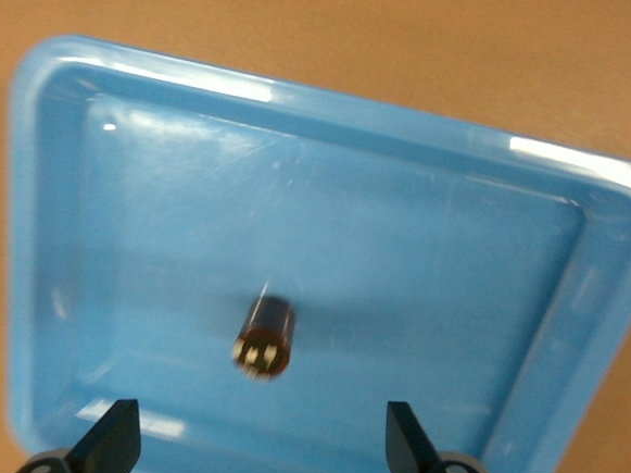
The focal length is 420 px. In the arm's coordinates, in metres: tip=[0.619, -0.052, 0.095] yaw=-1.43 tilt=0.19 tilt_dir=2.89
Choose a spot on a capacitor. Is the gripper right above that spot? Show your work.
Capacitor: pixel (263, 335)
Spot straight below the gripper: (276, 358)
Offset right in the image ≈ -0.006 m
Offset up in the image ≈ 0.012 m
Image right, in the arm's axes = (cos(yaw), sin(yaw)) = (cos(-1.43), sin(-1.43)) = (0.140, -0.990)
Image up, in the arm's axes = (-sin(yaw), cos(yaw)) = (0.990, 0.140)
Move = offset right * image right + offset up * image up = -0.006 * (0.140, -0.990) + 0.012 * (0.990, 0.140) = (0.011, 0.008) m
New position = tip + move = (0.619, -0.052) + (0.011, 0.008) = (0.630, -0.044) m
Distance to move = sqrt(0.011^2 + 0.008^2) = 0.014 m
Lined up (within 0.02 m)? 0.014 < 0.02, so yes
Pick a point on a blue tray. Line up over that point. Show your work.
Blue tray: pixel (154, 216)
Spot straight below the gripper: (276, 358)
Offset right in the image ≈ -0.074 m
Offset up in the image ≈ 0.067 m
Image right, in the arm's axes = (cos(yaw), sin(yaw)) = (cos(-1.43), sin(-1.43)) = (0.140, -0.990)
Image up, in the arm's axes = (-sin(yaw), cos(yaw)) = (0.990, 0.140)
Move = offset right * image right + offset up * image up = -0.074 * (0.140, -0.990) + 0.067 * (0.990, 0.140) = (0.056, 0.083) m
New position = tip + move = (0.619, -0.052) + (0.056, 0.083) = (0.675, 0.031) m
Distance to move = sqrt(0.056^2 + 0.083^2) = 0.100 m
Already lined up (within 0.02 m)? 0.100 >= 0.02, so no
